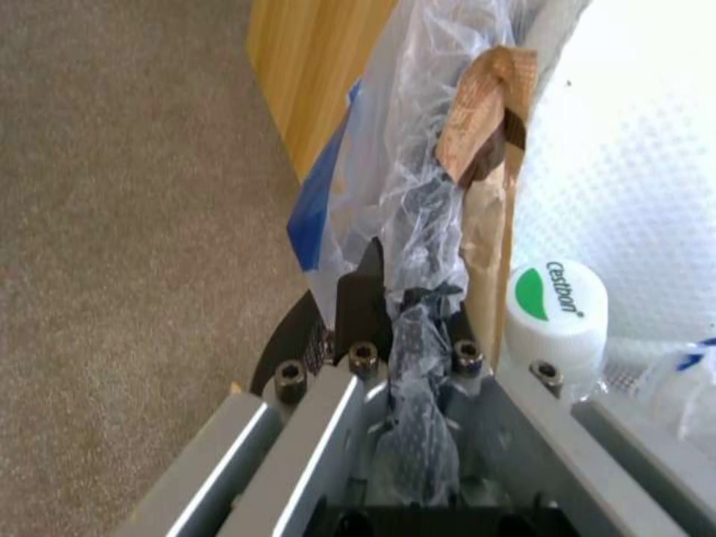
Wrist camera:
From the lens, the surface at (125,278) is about 41 centimetres away.
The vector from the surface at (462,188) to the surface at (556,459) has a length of 6 centimetres.
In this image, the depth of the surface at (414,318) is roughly 10 centimetres.
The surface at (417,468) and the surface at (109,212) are 48 centimetres apart.
